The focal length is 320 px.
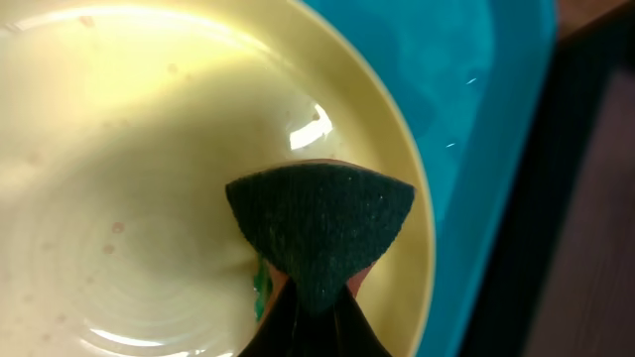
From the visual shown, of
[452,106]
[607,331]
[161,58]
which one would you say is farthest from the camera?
[607,331]

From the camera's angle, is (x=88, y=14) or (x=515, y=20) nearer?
(x=88, y=14)

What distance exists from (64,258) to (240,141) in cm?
6.9

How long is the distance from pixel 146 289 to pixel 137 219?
0.080ft

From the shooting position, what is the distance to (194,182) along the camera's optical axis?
0.111 m

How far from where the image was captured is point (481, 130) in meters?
0.130

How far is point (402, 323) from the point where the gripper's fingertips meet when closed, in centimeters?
4.8

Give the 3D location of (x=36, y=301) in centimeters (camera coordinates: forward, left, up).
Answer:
(10.4, 9.0, -4.1)

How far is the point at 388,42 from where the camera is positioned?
4.80 inches

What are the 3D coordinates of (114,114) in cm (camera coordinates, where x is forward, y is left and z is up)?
(10.4, 6.5, 2.1)

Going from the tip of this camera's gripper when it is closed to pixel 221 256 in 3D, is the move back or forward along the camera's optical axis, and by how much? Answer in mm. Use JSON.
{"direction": "forward", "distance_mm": 20}

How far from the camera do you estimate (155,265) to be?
0.110 metres

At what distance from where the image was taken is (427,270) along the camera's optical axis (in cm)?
12.3

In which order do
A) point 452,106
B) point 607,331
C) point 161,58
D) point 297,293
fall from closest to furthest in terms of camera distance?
point 297,293 < point 161,58 < point 452,106 < point 607,331

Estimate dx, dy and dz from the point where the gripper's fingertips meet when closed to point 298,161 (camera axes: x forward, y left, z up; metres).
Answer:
(0.021, 0.006, 0.041)

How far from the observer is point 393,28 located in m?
0.122

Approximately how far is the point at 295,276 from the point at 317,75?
7.2cm

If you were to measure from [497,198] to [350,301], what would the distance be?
3.08 inches

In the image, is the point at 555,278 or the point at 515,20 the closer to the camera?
the point at 515,20

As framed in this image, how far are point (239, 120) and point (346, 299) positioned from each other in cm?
7.0

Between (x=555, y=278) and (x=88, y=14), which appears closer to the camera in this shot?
(x=88, y=14)

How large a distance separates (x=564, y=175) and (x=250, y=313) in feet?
0.385

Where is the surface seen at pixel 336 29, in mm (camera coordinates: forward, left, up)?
(117, -8, 54)

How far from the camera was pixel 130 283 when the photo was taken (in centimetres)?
10.9

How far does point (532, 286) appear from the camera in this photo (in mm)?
104

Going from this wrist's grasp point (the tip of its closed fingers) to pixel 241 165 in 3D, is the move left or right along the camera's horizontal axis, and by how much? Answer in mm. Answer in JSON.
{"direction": "left", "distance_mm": 26}

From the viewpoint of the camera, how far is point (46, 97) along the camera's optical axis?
0.100m
